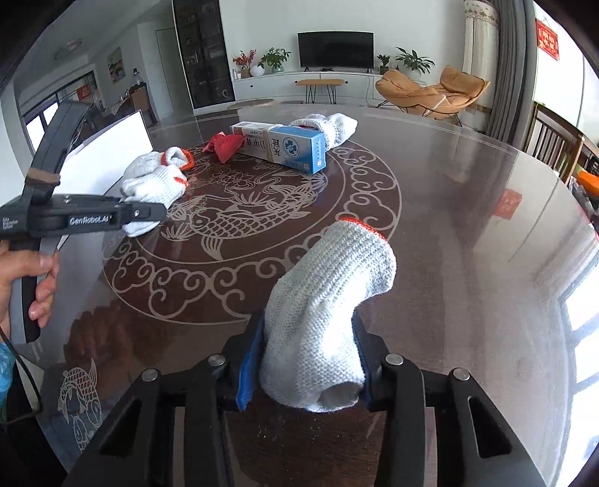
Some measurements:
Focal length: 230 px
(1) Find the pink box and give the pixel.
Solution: I don't see a pink box.
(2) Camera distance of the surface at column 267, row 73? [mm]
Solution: 2203 millimetres from the camera.
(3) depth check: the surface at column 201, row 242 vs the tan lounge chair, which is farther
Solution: The tan lounge chair is further.
